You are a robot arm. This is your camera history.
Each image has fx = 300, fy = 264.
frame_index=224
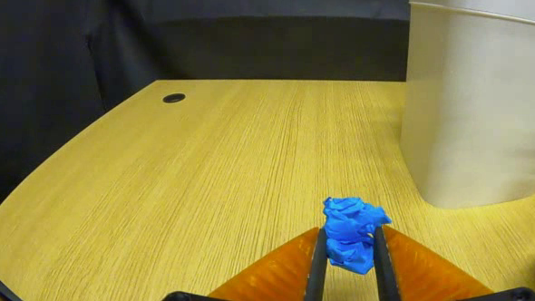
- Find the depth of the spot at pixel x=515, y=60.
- The camera depth at the spot at pixel x=515, y=60 is 16.1cm.
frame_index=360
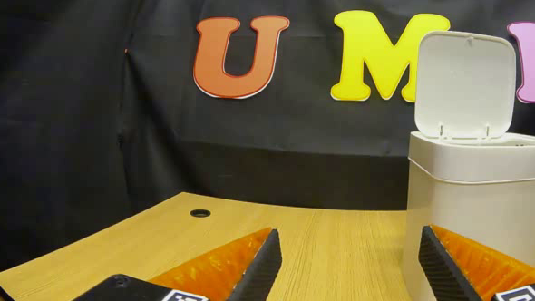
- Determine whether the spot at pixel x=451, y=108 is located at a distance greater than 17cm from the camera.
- yes
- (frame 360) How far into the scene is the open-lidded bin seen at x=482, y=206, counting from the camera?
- The estimated depth of the open-lidded bin seen at x=482, y=206 from the camera is 23.8cm.
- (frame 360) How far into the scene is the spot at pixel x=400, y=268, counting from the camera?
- The depth of the spot at pixel x=400, y=268 is 43.3cm.
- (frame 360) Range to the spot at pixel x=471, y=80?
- The depth of the spot at pixel x=471, y=80 is 36.0cm.
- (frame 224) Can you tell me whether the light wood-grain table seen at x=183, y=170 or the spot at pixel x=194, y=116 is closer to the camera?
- Comparing how far the light wood-grain table seen at x=183, y=170 and the spot at pixel x=194, y=116 are from the camera, the nearer is the light wood-grain table seen at x=183, y=170.
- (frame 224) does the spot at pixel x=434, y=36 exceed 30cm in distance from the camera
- no
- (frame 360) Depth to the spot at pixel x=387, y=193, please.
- The depth of the spot at pixel x=387, y=193 is 69.7cm.
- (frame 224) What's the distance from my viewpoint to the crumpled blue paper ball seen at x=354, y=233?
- The camera depth at the crumpled blue paper ball seen at x=354, y=233 is 14.0cm.
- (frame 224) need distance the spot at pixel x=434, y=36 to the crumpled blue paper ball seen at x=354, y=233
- From the spot at pixel x=434, y=36 to the crumpled blue paper ball seen at x=354, y=233 it is 21.5cm.
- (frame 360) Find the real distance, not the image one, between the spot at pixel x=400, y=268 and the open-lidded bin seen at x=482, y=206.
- Measured in 3D, the distance from the spot at pixel x=400, y=268 to the open-lidded bin seen at x=482, y=206 is 25.6cm.
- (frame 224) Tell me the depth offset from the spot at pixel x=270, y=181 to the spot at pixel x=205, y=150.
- The camera's distance to the spot at pixel x=205, y=150 is greater than its distance to the spot at pixel x=270, y=181 by 7.4cm.
